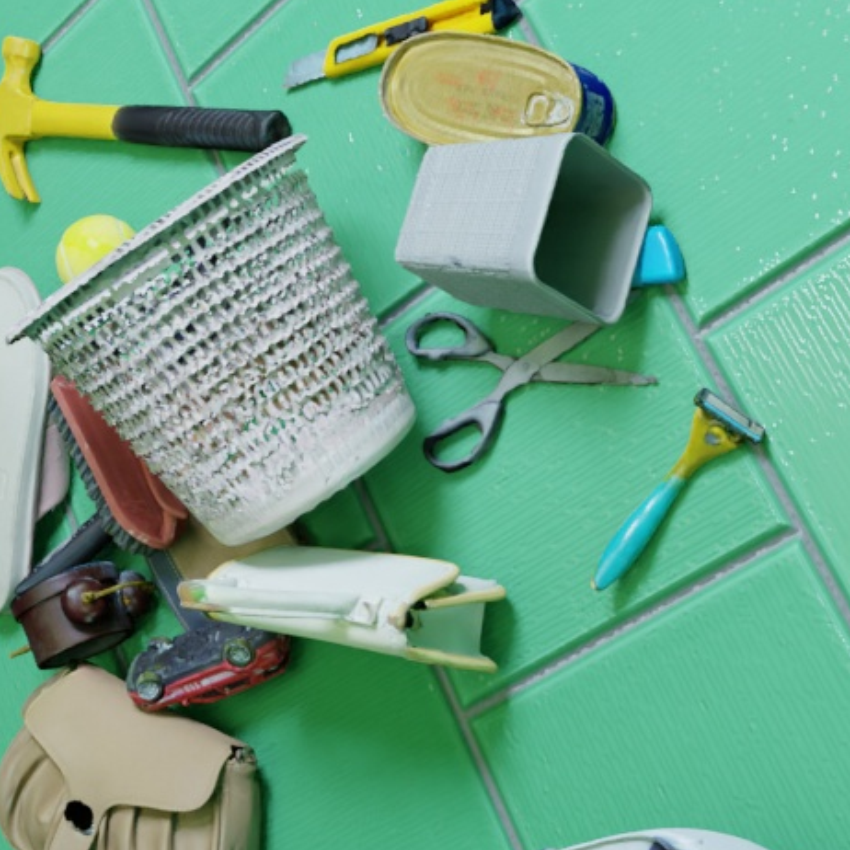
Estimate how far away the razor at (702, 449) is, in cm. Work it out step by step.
Opposite edges: (592, 587), (758, 424)
Physical size across the view ≈ 13.2 cm
Apparent size = √((758 - 592)² + (587 - 424)²) = 233 px
Focal length ≈ 1690 px
Distance = focal length · physical size / apparent size = 1690 · 13.2 / 233 = 95.7 cm
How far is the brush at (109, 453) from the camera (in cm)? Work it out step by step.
Opposite edges: (49, 387), (180, 533)
Physical size across the view ≈ 13.6 cm
Apparent size = √((180 - 49)² + (533 - 387)²) = 196 px
Distance = focal length · physical size / apparent size = 1690 · 13.6 / 196 = 117.3 cm
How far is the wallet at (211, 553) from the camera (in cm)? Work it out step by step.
Opposite edges: (179, 619), (289, 529)
Physical size across the view ≈ 9.8 cm
Apparent size = √((289 - 179)² + (619 - 529)²) = 142 px
Distance = focal length · physical size / apparent size = 1690 · 9.8 / 142 = 116.6 cm
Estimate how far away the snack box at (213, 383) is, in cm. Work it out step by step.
Opposite edges: (204, 257), (204, 514)
Physical size across the view ≈ 18.3 cm
Apparent size = 514 - 257 = 257 px
Distance = focal length · physical size / apparent size = 1690 · 18.3 / 257 = 120.3 cm
